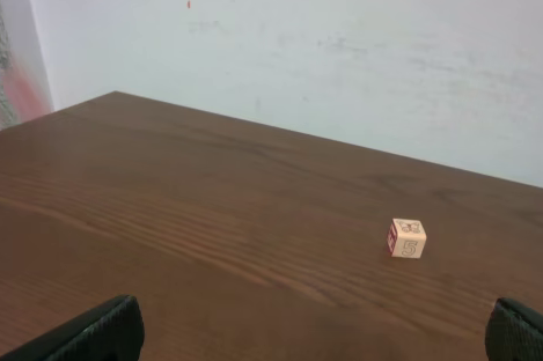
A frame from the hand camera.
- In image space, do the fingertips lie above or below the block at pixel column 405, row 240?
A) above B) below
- B
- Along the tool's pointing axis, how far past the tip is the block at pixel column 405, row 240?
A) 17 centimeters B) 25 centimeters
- B
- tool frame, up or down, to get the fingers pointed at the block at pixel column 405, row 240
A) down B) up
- A
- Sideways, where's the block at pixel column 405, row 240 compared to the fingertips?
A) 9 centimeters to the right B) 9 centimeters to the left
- A
